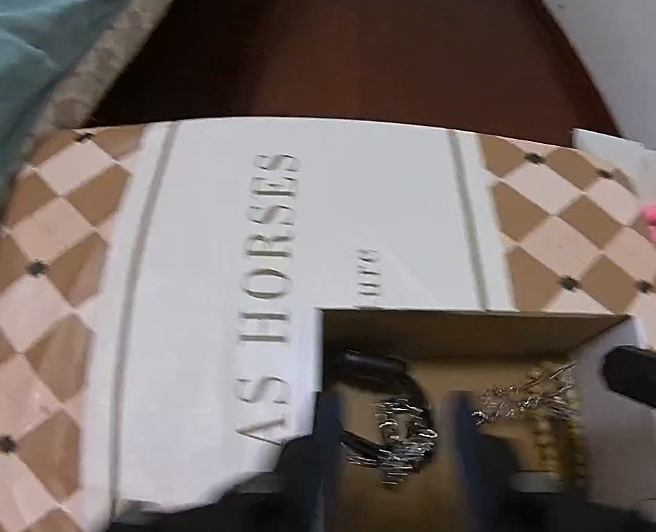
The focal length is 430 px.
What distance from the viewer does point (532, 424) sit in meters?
0.221

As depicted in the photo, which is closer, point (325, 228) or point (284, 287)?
point (284, 287)

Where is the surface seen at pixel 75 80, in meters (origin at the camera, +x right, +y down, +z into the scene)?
(-0.265, -0.191, 0.347)

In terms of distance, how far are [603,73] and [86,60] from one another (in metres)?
1.294

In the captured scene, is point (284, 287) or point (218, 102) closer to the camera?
point (284, 287)

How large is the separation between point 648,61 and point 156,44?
4.430 feet

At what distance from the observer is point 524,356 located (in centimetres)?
23.6

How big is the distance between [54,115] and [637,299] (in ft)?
1.776

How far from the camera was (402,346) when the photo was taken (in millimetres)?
214

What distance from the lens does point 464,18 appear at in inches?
48.98

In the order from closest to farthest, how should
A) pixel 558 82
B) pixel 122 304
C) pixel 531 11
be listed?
pixel 122 304, pixel 558 82, pixel 531 11

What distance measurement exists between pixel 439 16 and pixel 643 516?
4.938 feet

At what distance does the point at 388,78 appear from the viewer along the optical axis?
1.025 m

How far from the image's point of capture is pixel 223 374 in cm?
22.6

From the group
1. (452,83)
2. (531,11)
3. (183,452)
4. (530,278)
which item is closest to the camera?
(183,452)

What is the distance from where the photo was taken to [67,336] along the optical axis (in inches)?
8.91

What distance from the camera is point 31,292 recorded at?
236 mm

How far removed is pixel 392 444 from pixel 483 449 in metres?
0.120

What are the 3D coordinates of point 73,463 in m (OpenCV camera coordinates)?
(-0.152, 0.108, 0.192)

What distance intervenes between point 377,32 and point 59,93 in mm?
1043

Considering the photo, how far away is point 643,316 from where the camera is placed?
10.32 inches

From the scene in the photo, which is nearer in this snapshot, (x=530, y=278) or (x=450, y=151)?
(x=530, y=278)

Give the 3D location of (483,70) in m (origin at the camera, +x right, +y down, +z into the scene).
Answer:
(0.439, -0.590, 1.098)
